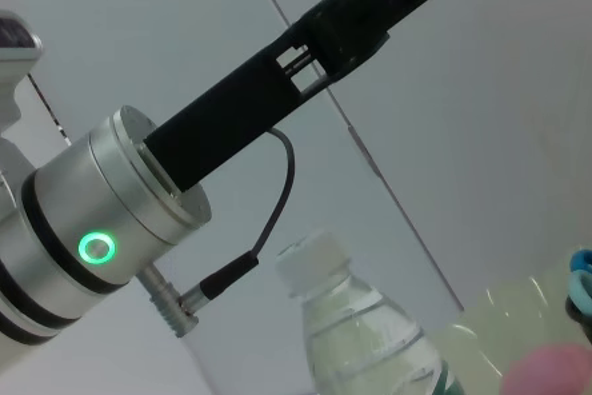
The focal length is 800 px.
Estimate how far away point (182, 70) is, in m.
0.777
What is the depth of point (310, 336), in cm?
37.3
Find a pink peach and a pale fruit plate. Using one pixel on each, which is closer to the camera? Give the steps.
Pink peach: pixel (543, 379), depth ≈ 42.1 cm
Pale fruit plate: pixel (492, 318), depth ≈ 57.8 cm
Depths: 42.1 < 57.8
Closer to the camera: pink peach
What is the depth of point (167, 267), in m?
0.915
